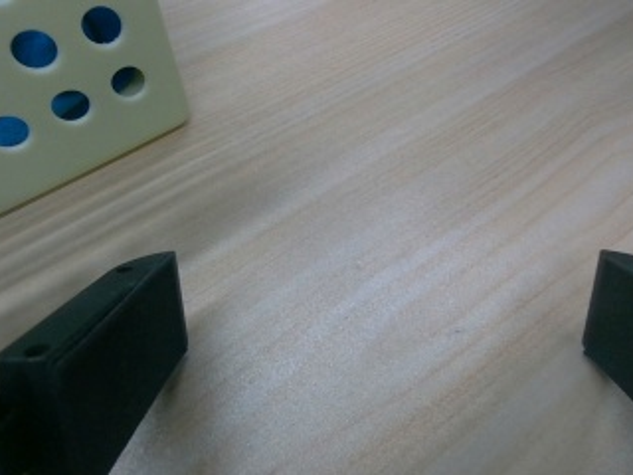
Is the spot at x=283, y=280 less than 3in from the camera? Write 1 for yes and 0 for no.
=> 0
The spot at x=254, y=74: how much farther than the spot at x=283, y=309?
=> Roughly 1.9in
how far the spot at x=283, y=309 from the spot at x=218, y=359
=> Roughly 0.7in
Now find how far the spot at x=329, y=301 is from the spot at x=283, y=280.
=> Roughly 0.5in
How far from the spot at x=254, y=74 is the spot at x=541, y=380?
=> Roughly 5.1in
